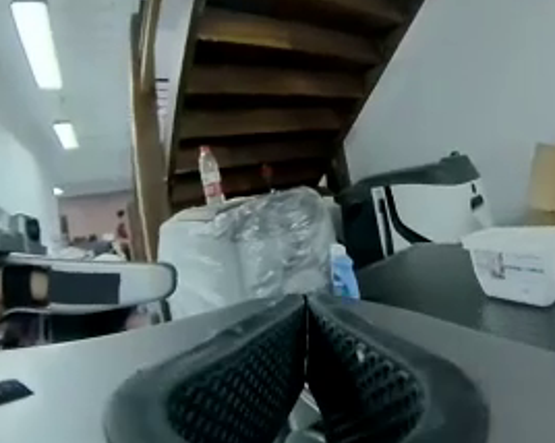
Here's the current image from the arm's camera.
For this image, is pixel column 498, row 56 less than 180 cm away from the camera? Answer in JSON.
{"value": true}
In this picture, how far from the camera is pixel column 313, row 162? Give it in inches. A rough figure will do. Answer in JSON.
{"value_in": 88}
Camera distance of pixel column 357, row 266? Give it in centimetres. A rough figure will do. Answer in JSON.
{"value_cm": 154}
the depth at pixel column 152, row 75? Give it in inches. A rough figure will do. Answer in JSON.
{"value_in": 62}
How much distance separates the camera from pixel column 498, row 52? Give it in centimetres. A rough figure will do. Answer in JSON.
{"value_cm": 115}
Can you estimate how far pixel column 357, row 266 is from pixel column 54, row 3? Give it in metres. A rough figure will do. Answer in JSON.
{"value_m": 2.44}
